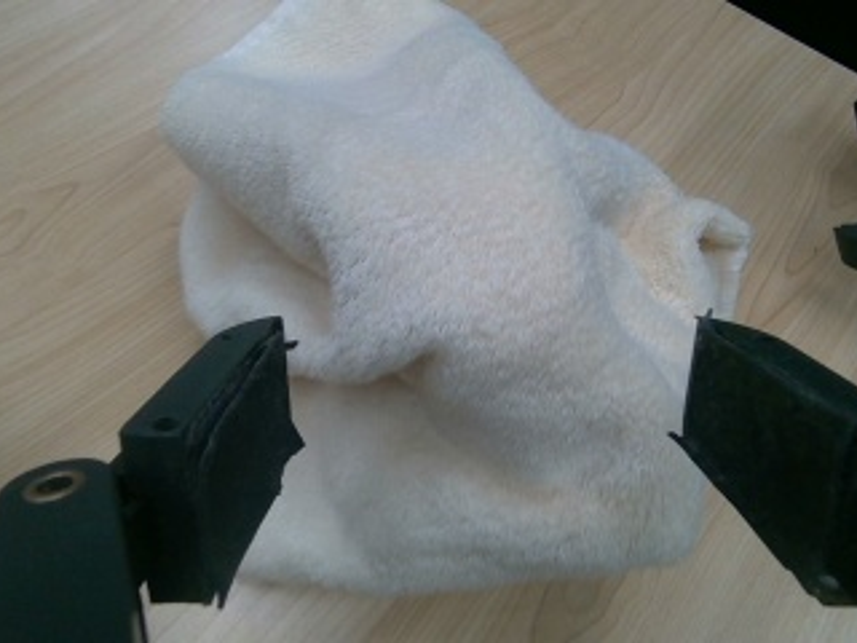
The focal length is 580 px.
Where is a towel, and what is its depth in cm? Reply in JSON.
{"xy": [486, 263], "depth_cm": 12.8}
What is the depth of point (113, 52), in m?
0.310
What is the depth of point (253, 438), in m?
0.084
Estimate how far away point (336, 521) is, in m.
0.172
